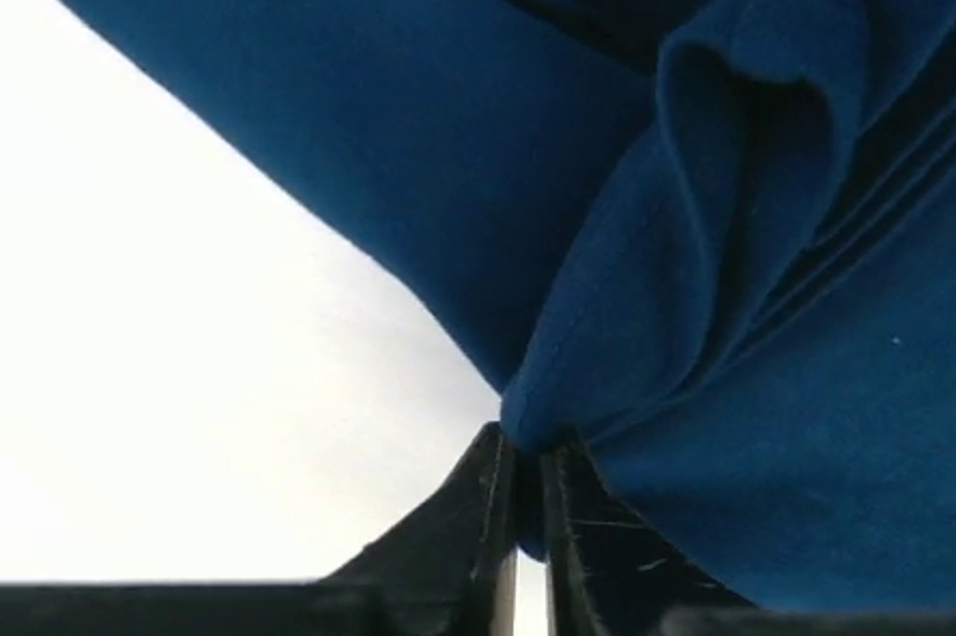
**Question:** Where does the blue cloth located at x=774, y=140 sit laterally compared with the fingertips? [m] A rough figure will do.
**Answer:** 0.04 m to the right

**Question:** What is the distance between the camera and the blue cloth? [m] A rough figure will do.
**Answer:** about 0.12 m

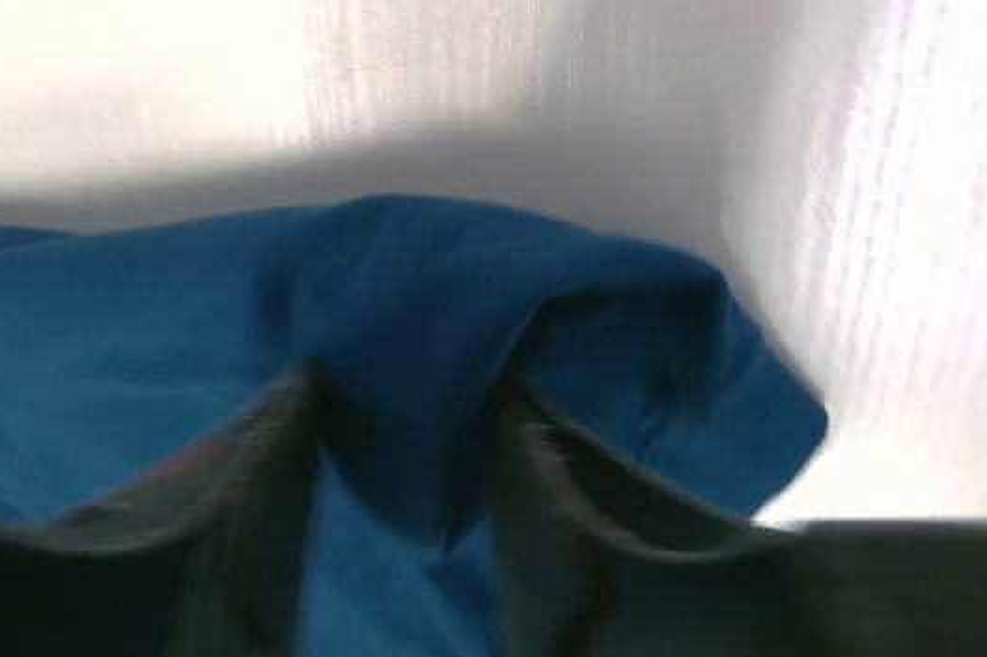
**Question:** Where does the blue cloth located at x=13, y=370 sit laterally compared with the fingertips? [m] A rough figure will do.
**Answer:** 0.11 m to the left

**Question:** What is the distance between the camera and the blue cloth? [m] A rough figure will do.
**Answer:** about 0.20 m

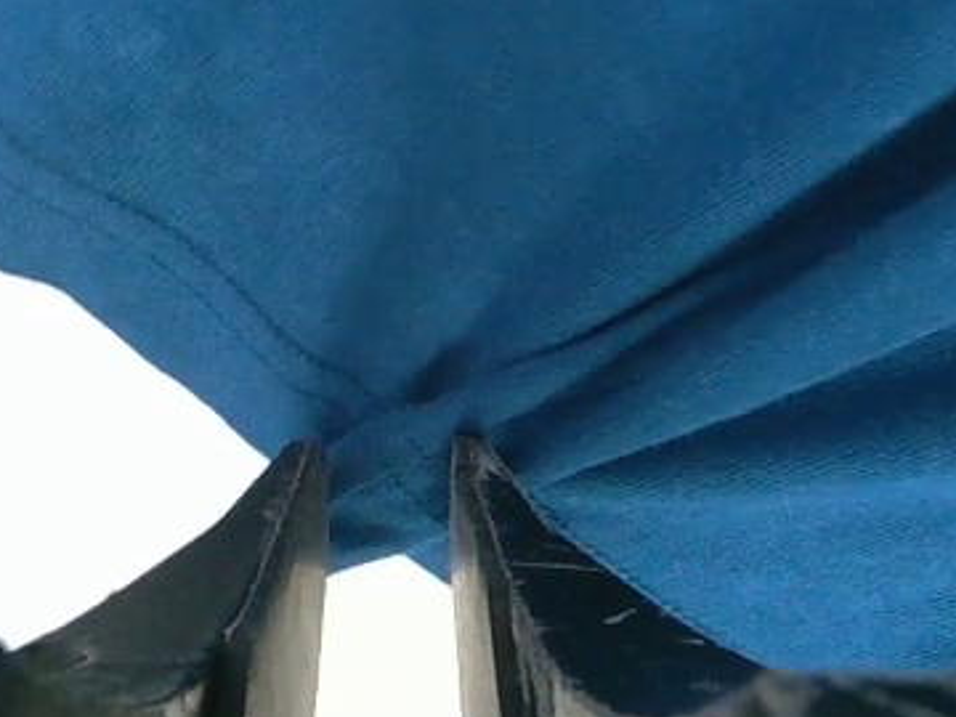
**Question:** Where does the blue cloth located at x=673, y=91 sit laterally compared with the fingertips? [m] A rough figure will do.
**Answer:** 0.03 m to the right

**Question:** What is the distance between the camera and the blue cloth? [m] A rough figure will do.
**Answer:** about 0.11 m

